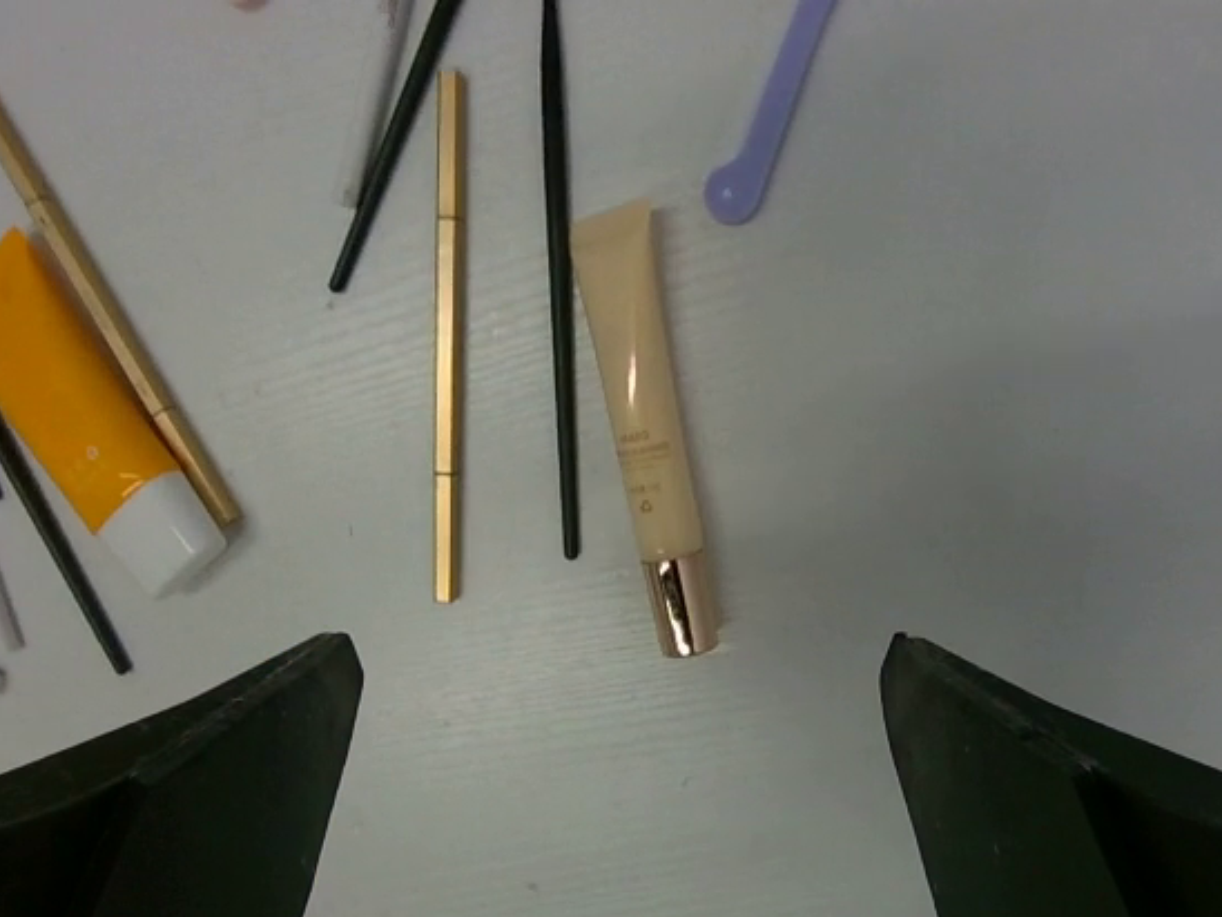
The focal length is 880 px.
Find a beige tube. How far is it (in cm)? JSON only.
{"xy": [614, 257], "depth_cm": 23.9}
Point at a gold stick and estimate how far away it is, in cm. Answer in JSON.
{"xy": [70, 251], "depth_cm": 26.4}
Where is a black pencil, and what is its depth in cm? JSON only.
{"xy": [435, 34], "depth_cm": 24.0}
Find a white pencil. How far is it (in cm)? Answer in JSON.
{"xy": [377, 79], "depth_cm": 24.6}
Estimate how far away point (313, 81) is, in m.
0.25
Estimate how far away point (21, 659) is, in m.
0.30
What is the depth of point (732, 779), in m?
0.27
